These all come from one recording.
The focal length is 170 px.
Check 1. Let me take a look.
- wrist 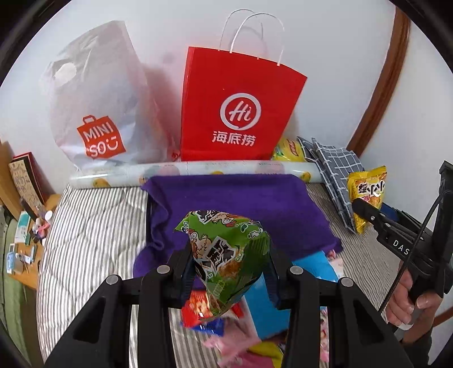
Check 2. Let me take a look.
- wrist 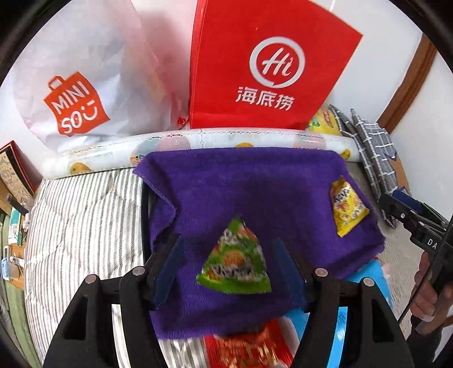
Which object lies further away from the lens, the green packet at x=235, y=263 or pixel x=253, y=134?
pixel x=253, y=134

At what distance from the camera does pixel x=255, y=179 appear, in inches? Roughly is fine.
10 inches

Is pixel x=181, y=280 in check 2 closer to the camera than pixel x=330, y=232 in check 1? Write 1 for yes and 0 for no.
1

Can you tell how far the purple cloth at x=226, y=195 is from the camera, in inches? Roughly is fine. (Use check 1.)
14 inches

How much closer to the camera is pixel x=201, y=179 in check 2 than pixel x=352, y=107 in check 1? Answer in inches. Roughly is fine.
10 inches

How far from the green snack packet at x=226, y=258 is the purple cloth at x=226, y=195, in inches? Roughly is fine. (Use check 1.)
11 inches

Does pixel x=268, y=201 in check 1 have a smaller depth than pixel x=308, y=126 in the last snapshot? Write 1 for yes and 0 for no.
0

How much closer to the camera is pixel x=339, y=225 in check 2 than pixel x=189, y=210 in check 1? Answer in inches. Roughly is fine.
3 inches

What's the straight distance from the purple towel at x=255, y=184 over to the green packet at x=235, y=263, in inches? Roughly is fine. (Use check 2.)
5 inches

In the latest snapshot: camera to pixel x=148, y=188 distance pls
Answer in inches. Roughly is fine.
7 inches

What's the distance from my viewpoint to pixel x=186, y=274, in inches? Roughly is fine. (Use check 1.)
3 inches

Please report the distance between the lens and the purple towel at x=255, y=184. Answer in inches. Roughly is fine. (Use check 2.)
10 inches

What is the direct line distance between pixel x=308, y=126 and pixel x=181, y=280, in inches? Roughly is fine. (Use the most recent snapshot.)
14 inches

